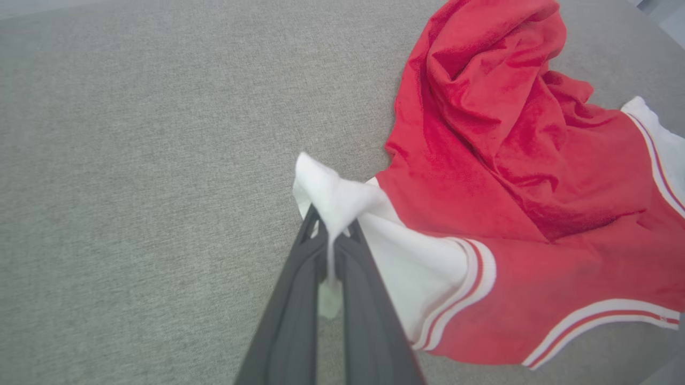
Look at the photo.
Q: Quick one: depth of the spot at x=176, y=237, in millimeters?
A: 167 mm or so.
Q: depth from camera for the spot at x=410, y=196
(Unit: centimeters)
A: Roughly 18.0 cm.
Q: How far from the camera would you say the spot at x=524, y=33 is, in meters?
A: Depth: 0.215 m.
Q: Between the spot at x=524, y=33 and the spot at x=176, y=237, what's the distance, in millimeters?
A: approx 312 mm
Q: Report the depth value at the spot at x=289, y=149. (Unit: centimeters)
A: It's roughly 19.9 cm from the lens.
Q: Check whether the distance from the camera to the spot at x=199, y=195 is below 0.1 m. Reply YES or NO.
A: NO
